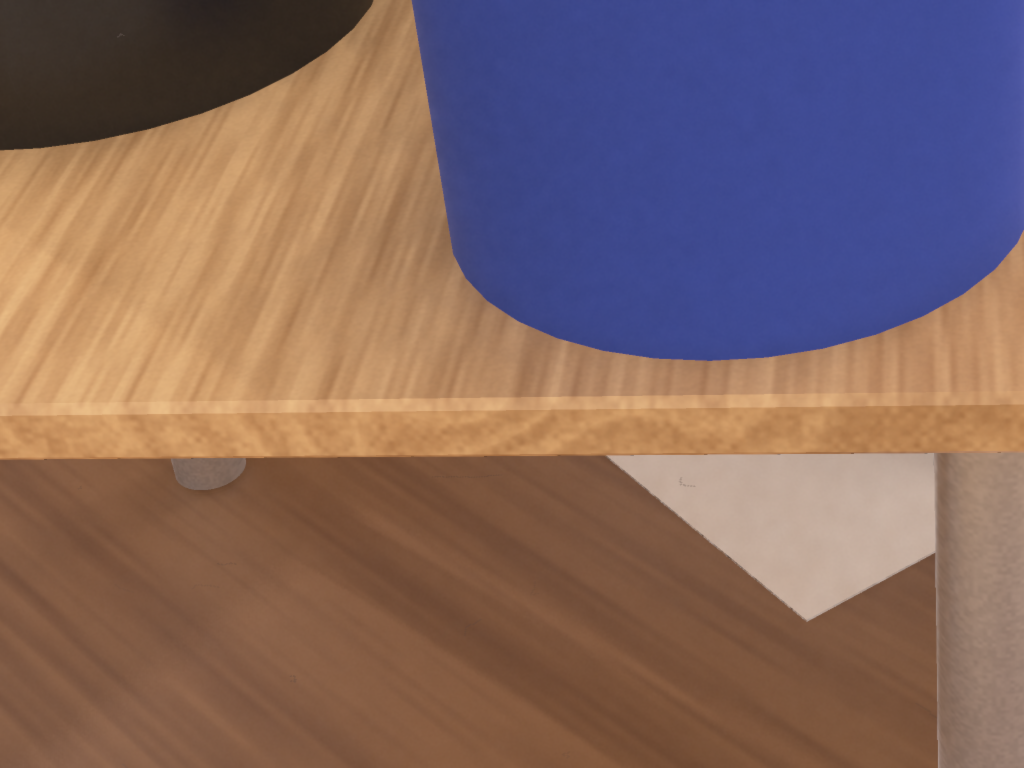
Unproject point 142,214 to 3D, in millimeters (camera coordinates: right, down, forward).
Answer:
(-48, -22, 274)

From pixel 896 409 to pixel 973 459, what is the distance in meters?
0.021

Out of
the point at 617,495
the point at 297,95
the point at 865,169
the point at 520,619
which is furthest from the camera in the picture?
the point at 617,495

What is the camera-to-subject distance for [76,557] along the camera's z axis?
443 millimetres

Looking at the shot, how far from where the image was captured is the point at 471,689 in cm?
39.5

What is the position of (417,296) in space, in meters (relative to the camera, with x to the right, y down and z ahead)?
(-0.011, -0.010, 0.249)

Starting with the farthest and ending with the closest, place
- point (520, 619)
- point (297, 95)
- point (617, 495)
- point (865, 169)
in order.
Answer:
point (617, 495), point (520, 619), point (297, 95), point (865, 169)

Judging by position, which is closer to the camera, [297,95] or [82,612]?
[297,95]

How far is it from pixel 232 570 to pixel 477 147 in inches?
8.56

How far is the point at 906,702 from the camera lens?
14.87 inches

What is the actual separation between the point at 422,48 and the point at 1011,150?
67mm

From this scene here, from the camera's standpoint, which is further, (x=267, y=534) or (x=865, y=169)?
(x=267, y=534)

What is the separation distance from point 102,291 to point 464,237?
0.047 metres

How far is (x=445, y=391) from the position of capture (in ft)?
0.761

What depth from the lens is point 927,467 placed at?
0.431 metres

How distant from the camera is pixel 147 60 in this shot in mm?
289

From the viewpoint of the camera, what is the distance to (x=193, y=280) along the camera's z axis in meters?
0.258

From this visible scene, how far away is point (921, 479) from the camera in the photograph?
1.406ft

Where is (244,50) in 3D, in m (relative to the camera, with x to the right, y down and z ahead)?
(-0.037, -0.047, 0.295)

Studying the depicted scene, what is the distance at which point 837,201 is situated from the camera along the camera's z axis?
0.722ft

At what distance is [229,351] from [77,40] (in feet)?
0.210

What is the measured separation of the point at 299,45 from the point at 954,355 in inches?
4.66

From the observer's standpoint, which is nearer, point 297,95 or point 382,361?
point 382,361
